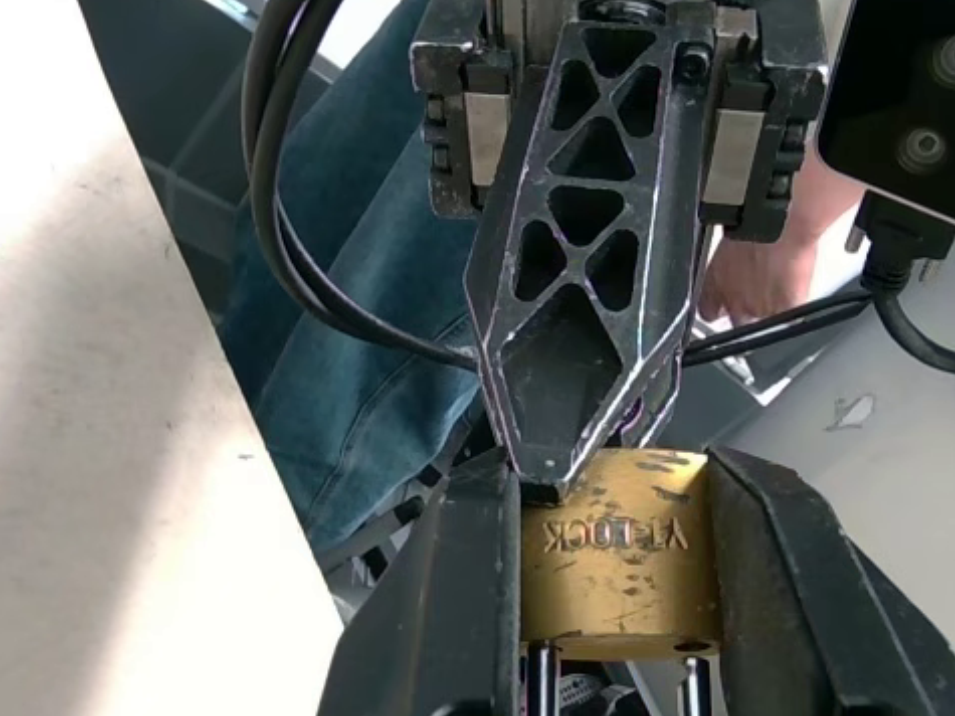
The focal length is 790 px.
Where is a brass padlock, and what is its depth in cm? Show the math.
Location: (620, 562)
Edges: (621, 451), (621, 658)
Apparent span = 658 - 451 = 207 px
Physical span: about 2.4 cm
Depth = focal length * physical span / apparent span = 790 * 2.4 / 207 = 9.2 cm
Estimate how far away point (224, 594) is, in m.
0.20
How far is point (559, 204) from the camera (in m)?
0.10
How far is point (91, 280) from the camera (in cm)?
23.3
